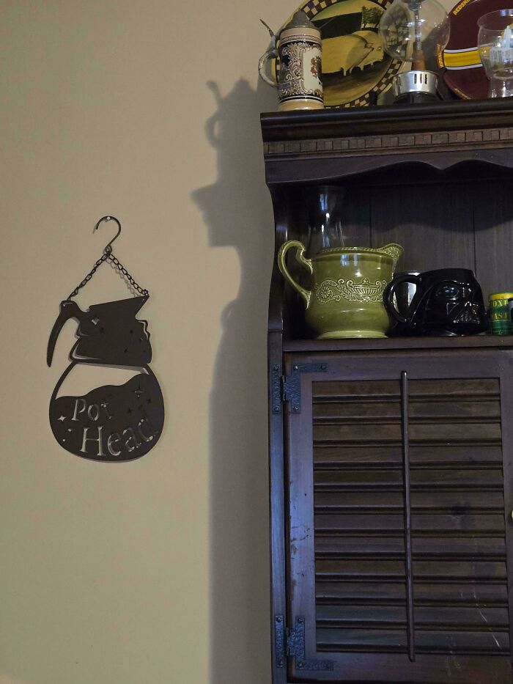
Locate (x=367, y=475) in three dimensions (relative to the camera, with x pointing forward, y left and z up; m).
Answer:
(1.41, -0.20, -0.24)

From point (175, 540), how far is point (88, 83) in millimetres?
1094

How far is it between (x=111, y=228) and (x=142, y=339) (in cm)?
28

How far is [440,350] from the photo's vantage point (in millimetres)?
1411

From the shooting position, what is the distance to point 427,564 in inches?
54.2

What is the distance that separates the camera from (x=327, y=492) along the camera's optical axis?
142cm

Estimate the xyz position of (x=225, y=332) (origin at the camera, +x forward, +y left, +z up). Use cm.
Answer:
(178, 7, 2)

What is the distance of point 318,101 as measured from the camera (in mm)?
1521

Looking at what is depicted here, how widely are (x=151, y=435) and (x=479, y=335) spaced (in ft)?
2.49

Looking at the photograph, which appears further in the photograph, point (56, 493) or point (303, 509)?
point (56, 493)

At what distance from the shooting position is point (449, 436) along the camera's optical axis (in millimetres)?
1396

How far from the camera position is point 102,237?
1859 millimetres

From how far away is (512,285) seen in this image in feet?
5.38

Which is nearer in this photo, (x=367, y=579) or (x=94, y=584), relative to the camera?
(x=367, y=579)

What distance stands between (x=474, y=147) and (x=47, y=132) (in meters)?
1.04

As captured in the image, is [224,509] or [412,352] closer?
[412,352]

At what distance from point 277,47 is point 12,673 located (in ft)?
4.82

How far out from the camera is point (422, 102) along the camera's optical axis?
4.77 ft

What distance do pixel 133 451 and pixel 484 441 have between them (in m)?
0.78

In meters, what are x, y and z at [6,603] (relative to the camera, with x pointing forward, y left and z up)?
(1.80, 0.57, -0.60)

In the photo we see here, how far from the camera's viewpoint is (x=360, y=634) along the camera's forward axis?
138 centimetres
